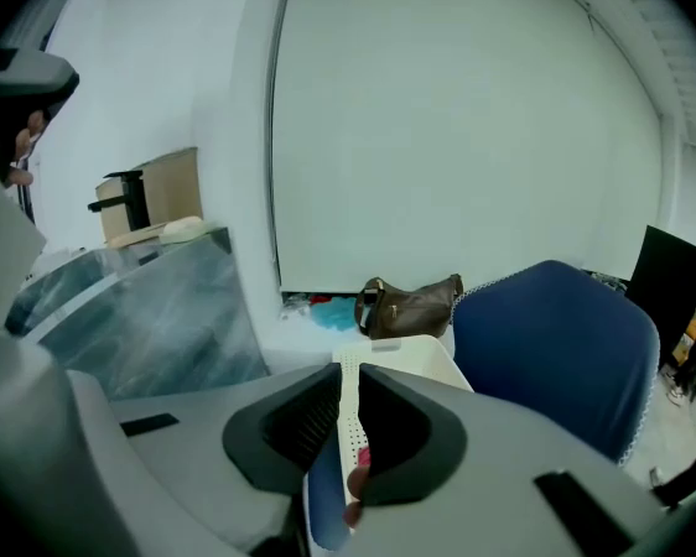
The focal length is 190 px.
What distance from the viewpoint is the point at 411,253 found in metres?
0.655

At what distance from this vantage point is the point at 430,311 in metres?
0.592

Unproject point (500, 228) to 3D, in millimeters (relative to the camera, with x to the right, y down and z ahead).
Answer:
(613, -197, 604)

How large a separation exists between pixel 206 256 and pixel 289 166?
0.383 metres

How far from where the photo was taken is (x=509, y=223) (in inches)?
23.35

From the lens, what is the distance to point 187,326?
273mm

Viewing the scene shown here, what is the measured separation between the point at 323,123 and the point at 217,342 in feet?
2.160

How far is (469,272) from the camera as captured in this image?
69.0 centimetres

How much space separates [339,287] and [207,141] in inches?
24.26

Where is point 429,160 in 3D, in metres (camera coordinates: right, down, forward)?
(0.262, -0.382, 0.509)

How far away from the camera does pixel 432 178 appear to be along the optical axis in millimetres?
536

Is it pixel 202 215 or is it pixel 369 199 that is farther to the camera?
pixel 369 199

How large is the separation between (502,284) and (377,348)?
313 mm

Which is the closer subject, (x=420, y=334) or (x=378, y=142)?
(x=378, y=142)

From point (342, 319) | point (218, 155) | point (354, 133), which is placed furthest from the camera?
point (342, 319)

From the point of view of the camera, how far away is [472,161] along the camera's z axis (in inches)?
19.70

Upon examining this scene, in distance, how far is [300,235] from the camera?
2.058 ft

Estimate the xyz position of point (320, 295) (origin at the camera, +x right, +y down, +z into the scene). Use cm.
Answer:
(-11.7, 7.1, 77.9)

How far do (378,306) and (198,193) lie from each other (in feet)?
1.969

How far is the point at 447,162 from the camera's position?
20.06 inches

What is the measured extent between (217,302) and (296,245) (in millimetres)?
344

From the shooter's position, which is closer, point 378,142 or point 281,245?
point 378,142

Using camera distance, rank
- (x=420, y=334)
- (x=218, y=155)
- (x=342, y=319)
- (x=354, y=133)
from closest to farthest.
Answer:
(x=218, y=155) < (x=354, y=133) < (x=420, y=334) < (x=342, y=319)
